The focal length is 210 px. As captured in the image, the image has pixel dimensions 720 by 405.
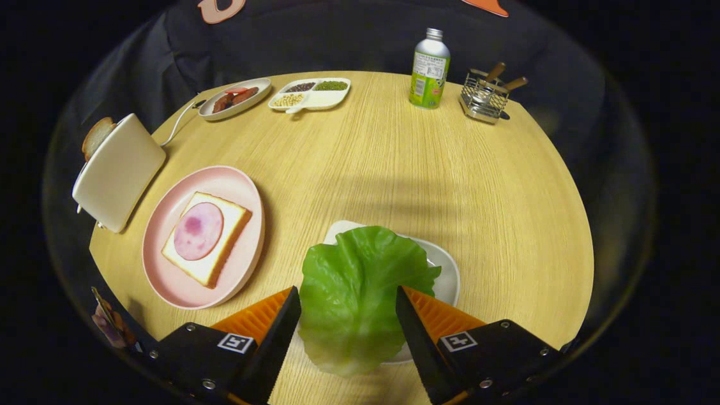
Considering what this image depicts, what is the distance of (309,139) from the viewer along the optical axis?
0.991 ft

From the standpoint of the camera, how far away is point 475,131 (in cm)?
30.6

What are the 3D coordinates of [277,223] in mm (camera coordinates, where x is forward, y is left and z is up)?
(223, 92, -27)

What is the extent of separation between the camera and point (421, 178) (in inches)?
9.75

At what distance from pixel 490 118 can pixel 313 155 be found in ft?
1.08

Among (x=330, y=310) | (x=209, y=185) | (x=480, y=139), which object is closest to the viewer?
(x=330, y=310)

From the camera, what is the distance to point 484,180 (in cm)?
24.4

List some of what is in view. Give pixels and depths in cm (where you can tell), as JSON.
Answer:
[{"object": "pink plate", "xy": [241, 259], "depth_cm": 18.8}, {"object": "wire caddy", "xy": [485, 97]}, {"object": "white tray", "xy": [449, 269], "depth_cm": 17.8}, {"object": "bottle", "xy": [429, 68], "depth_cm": 26.0}, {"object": "toaster", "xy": [118, 172]}]

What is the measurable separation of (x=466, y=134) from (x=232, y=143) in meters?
0.41

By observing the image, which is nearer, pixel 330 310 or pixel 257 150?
pixel 330 310

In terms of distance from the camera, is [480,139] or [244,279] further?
[480,139]

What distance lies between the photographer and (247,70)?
637 millimetres

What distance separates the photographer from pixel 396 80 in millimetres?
430

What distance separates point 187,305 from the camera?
13.9 cm

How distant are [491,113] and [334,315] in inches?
16.79

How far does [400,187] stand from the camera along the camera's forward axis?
24.2 centimetres

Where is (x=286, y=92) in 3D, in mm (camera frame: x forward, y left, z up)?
(387, 159, 283)

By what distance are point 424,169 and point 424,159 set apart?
0.070 feet
